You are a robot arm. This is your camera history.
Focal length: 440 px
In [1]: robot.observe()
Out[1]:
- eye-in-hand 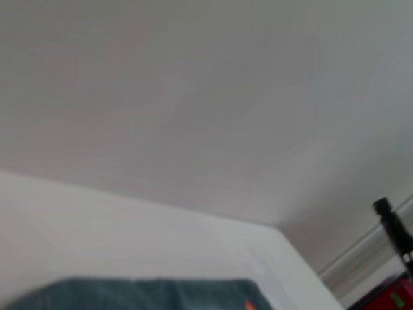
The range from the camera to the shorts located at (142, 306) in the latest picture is 464 millimeters.
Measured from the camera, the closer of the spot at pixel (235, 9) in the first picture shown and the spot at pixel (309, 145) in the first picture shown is the spot at pixel (235, 9) in the first picture shown.
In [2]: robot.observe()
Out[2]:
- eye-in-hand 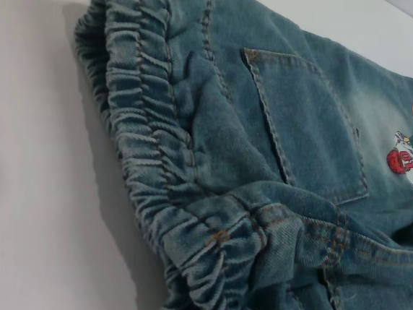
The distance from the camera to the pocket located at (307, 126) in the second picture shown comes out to 349 millimeters.
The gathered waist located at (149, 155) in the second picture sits 228 millimeters from the camera.
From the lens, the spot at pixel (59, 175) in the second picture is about 213 millimeters away.
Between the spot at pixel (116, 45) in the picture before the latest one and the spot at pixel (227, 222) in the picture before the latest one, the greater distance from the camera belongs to the spot at pixel (227, 222) in the picture before the latest one.
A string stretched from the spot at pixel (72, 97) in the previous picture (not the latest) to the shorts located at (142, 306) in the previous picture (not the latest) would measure 247 millimeters.
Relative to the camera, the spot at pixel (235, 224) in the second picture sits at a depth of 215 millimeters.
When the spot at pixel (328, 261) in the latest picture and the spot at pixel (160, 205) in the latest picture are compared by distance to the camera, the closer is the spot at pixel (160, 205) in the latest picture.
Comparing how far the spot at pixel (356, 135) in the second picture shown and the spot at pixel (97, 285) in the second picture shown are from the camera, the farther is the spot at pixel (356, 135) in the second picture shown.
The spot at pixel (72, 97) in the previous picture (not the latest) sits 513 millimeters from the camera.
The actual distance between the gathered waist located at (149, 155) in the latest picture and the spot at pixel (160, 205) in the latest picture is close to 28 millimeters.
